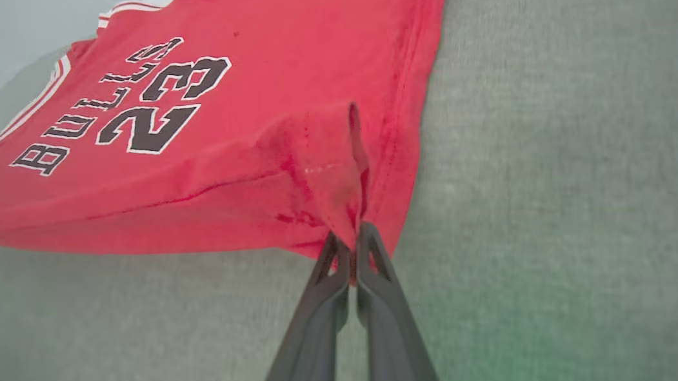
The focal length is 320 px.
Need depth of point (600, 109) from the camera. ~15.7 cm
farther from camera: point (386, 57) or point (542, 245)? point (386, 57)
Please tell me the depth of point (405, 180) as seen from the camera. ~16.9 cm
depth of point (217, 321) ~19.7 cm
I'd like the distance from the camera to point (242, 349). ~18.5 cm
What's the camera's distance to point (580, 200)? ~14.5 cm
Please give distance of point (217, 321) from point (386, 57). ~20.2 cm
